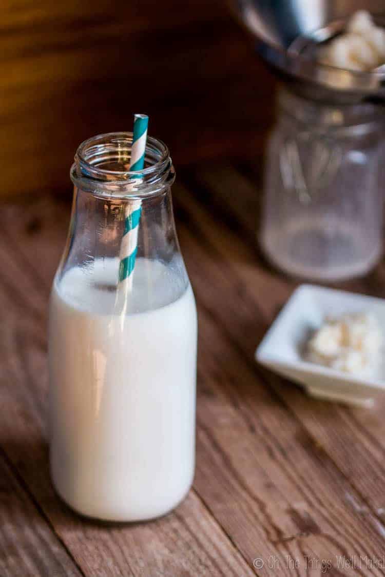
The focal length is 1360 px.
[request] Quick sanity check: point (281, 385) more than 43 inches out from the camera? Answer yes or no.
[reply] No
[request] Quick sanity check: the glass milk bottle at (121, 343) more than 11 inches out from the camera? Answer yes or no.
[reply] Yes
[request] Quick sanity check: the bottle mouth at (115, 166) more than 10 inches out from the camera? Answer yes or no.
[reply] Yes
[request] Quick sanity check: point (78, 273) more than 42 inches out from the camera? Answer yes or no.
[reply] No
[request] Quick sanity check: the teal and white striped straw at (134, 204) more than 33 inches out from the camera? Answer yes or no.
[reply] No
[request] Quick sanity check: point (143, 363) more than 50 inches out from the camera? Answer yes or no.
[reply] No
